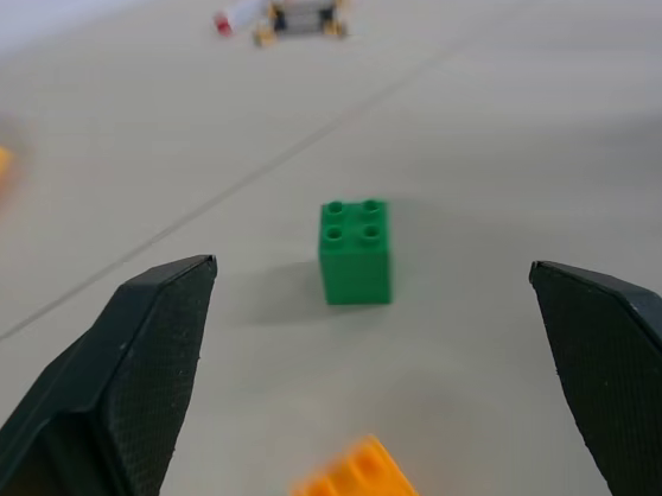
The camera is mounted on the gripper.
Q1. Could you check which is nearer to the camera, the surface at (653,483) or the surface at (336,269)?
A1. the surface at (653,483)

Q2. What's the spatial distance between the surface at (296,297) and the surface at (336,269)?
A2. 3.4 cm

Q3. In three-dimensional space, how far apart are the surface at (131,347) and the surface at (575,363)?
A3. 7.4 cm

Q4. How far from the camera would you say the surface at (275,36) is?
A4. 49.8 cm

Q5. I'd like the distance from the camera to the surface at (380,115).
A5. 35.4 cm

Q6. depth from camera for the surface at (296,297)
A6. 23.5 cm

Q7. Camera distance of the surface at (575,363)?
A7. 8.2 cm

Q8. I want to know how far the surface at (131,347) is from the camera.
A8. 6.4 cm

